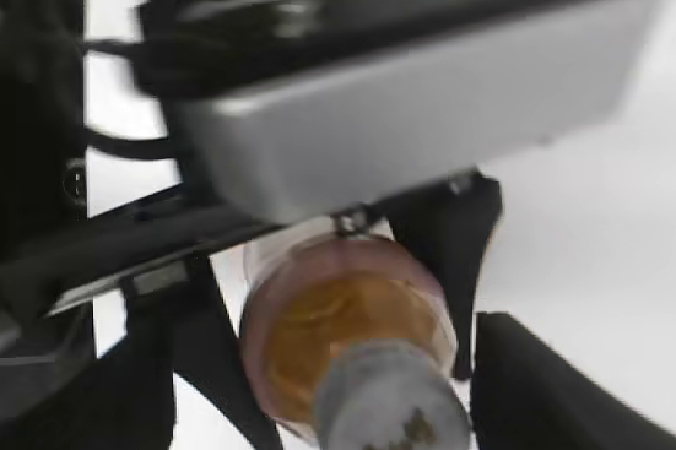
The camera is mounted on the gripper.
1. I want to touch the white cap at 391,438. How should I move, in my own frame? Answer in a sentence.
That's 0.011 meters to the right, 0.004 meters down and 0.017 meters back.
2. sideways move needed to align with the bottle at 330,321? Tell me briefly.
Probably 0.001 meters to the right.
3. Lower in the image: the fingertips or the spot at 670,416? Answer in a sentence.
In the image, the spot at 670,416 appears lower than the fingertips.
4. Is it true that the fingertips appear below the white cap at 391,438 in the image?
No.
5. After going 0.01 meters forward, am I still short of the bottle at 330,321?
yes
